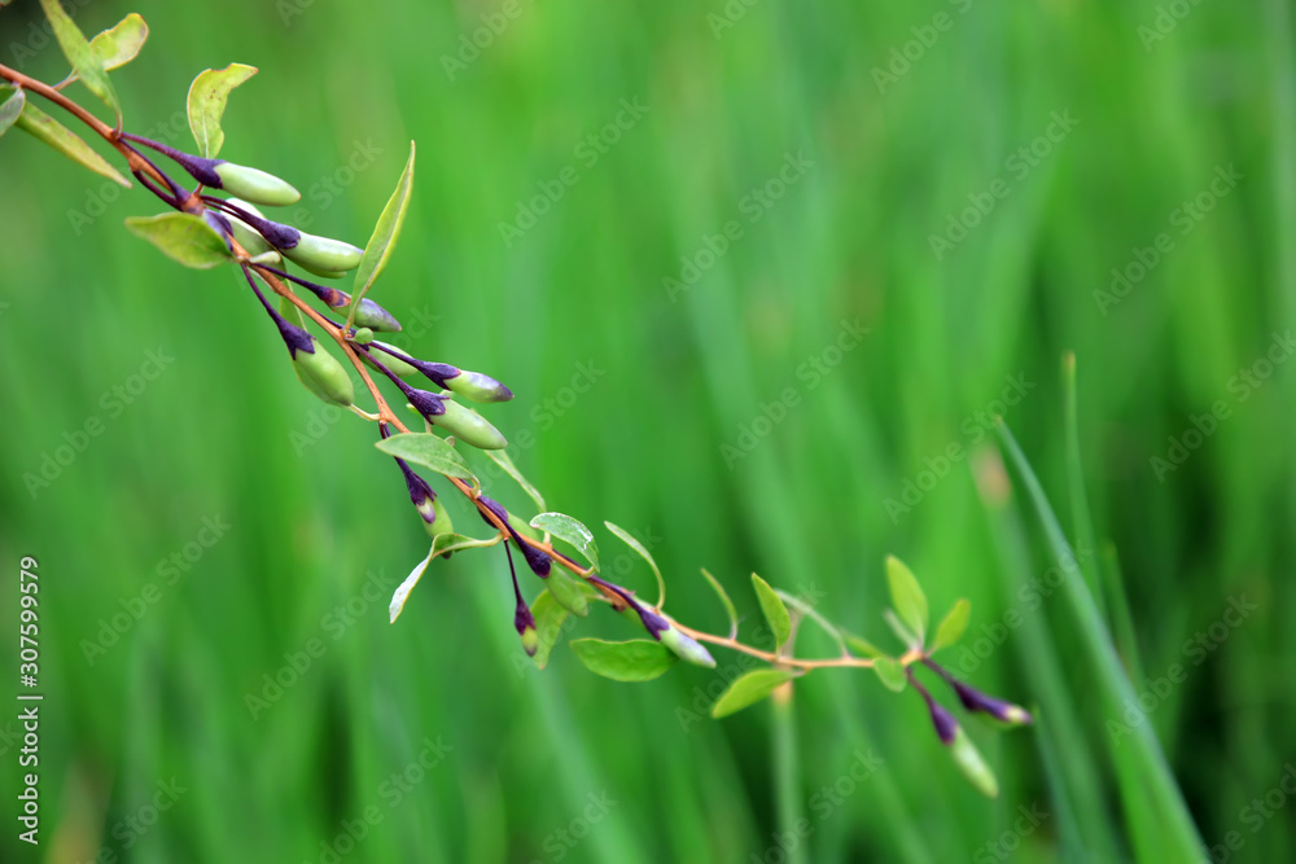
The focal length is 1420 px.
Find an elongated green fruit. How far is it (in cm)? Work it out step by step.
Location: (318, 365)
Edge pixels: (279, 298), (344, 407)
Size in pixels = sqrt((344 - 279)**2 + (407 - 298)**2) = 127 px
Physical size ~ 1.5 cm
Distance from the camera = focal length * physical size / size in pixels = 1420 * 1.5 / 127 = 16.8 cm
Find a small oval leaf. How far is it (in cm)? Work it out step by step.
Location: (384, 236)
Edge pixels: (347, 325), (412, 141)
Size in pixels = sqrt((412 - 347)**2 + (325 - 141)**2) = 195 px
Physical size ~ 2.4 cm
Distance from the camera = focal length * physical size / size in pixels = 1420 * 2.4 / 195 = 17.5 cm
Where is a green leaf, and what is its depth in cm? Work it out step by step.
Location: (1112, 680)
Edge pixels: (999, 420), (1186, 859)
Size in pixels = sqrt((1186 - 999)**2 + (859 - 420)**2) = 477 px
Physical size ~ 8.4 cm
Distance from the camera = focal length * physical size / size in pixels = 1420 * 8.4 / 477 = 25.0 cm
